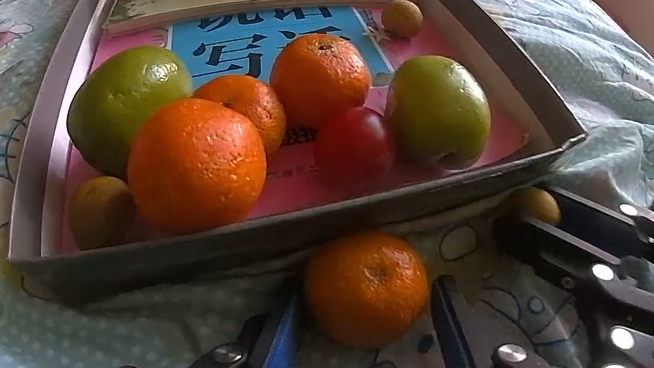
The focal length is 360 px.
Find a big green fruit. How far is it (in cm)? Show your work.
Pixel: (435, 107)
Edge pixels: (386, 102), (490, 120)
Size in the image = √((490 - 386)² + (120 - 102)²) = 106 px
Real size ≈ 4.0 cm
Depth = focal length · real size / size in the image = 360 · 4.0 / 106 = 13.6 cm
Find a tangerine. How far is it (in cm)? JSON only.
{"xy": [197, 168], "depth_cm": 8.0}
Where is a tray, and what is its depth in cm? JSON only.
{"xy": [129, 266], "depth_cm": 8.5}
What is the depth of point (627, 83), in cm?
26.6
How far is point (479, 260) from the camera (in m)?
0.14
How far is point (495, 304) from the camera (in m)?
0.14
